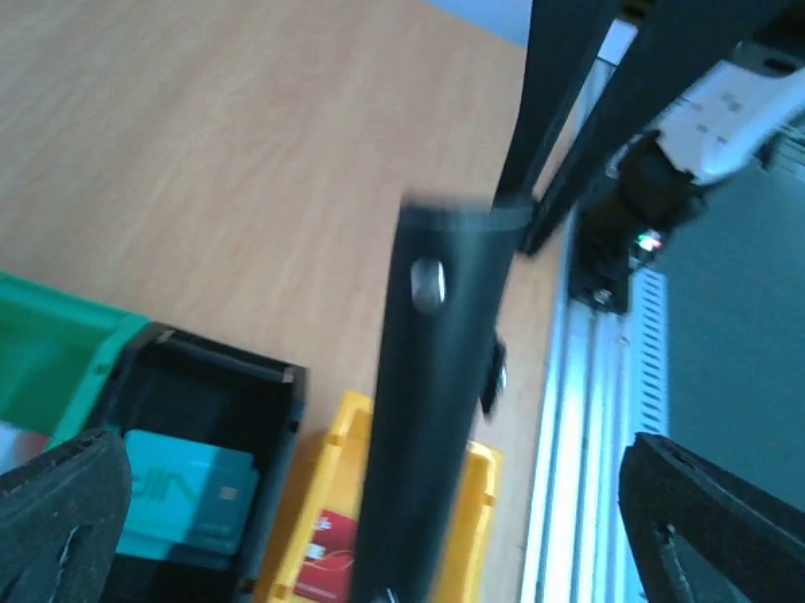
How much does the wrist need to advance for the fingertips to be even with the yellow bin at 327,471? ~6.6 in.
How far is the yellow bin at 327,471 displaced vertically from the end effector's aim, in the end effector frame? 7.0 in down.
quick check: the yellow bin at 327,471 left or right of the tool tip Left.
